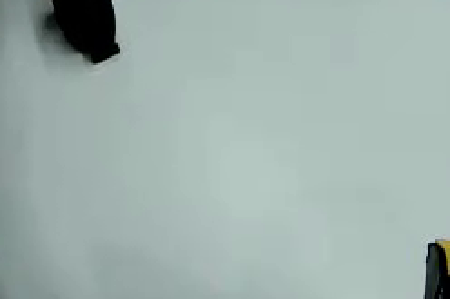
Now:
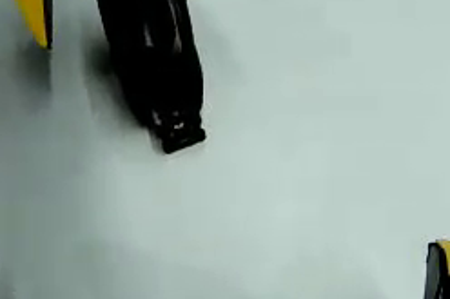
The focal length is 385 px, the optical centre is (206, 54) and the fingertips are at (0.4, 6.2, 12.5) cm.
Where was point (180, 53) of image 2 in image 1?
out of view
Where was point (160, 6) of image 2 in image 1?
out of view
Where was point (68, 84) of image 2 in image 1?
[25, 42]
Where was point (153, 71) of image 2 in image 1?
[84, 13]
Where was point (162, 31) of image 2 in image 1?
out of view
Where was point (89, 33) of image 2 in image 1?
[38, 6]
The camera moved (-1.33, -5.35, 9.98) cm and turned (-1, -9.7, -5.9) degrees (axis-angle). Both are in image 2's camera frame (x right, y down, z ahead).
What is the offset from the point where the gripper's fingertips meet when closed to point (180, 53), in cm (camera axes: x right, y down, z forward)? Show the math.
Same point in image 1: out of view, so can't triangulate
Depth ≈ 19.2 cm
Right of the camera = (x - centre x) × depth / focal length = (180 - 206) × 19.2 / 385 = -1.3 cm
Down from the camera = (y - centre y) × depth / focal length = (53 - 54) × 19.2 / 385 = 0.0 cm
Offset = (right, down, depth) - fingertips = (-1.3, 0.0, 19.2) - (0.4, 6.2, 12.5) = (-1.7, -6.2, 6.7) cm
Is that point where the fingertips would close? no
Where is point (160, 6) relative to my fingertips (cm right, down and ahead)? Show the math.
Same point in image 1: out of view, so can't triangulate
Depth ≈ 19.0 cm
Right of the camera = (x - centre x) × depth / focal length = (160 - 206) × 19.0 / 385 = -2.3 cm
Down from the camera = (y - centre y) × depth / focal length = (6 - 54) × 19.0 / 385 = -2.4 cm
Offset = (right, down, depth) - fingertips = (-2.3, -2.4, 19.0) - (0.4, 6.2, 12.5) = (-2.7, -8.6, 6.5) cm
Is that point where the fingertips would close? no
